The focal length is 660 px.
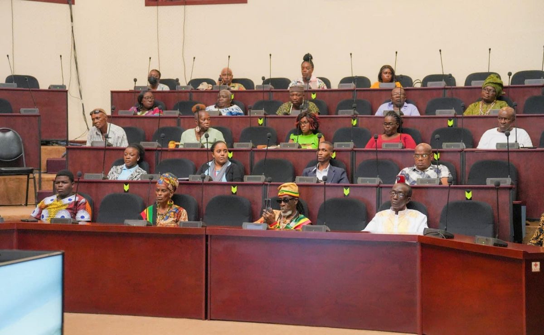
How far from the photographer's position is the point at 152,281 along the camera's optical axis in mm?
4074

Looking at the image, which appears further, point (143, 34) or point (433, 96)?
point (143, 34)

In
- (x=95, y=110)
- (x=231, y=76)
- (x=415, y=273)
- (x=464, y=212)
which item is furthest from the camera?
(x=231, y=76)

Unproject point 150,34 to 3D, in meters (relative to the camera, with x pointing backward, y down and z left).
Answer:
(-10.02, -2.02, 1.85)

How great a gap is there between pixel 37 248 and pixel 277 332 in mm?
1684

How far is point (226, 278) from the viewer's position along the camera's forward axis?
401cm

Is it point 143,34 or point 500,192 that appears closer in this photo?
point 500,192

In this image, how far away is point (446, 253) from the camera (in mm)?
3531

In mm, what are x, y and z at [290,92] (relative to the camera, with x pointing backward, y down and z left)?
(-7133, -809, -199)

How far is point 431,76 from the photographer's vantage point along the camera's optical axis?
8742 mm

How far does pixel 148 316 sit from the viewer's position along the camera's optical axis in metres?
4.07

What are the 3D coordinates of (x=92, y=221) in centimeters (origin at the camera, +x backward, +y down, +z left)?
(-526, 43, 143)

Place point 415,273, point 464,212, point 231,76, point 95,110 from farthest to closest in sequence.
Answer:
point 231,76, point 95,110, point 464,212, point 415,273

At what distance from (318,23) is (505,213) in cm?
562

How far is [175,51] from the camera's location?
9969 millimetres

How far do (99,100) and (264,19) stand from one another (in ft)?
8.98

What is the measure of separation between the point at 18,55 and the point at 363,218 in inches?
264

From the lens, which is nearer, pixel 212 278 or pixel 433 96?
pixel 212 278

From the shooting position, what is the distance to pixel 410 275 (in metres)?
3.74

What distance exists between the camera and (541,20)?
901 cm

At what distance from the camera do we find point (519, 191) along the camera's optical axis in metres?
5.40

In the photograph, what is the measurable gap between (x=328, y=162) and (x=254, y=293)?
6.37 feet

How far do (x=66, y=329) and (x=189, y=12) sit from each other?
23.0 ft
